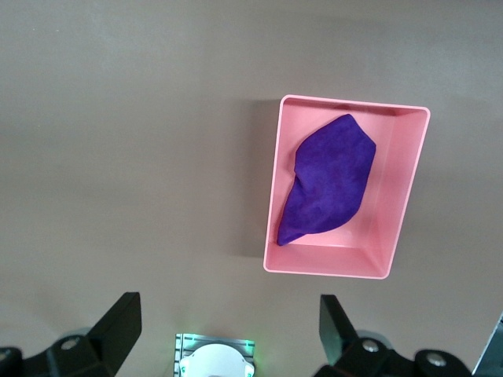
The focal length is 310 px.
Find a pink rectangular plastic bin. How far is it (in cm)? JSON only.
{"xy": [357, 249], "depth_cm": 66.2}
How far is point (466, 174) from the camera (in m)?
0.61
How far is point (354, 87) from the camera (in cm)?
56.2
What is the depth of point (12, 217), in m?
0.65
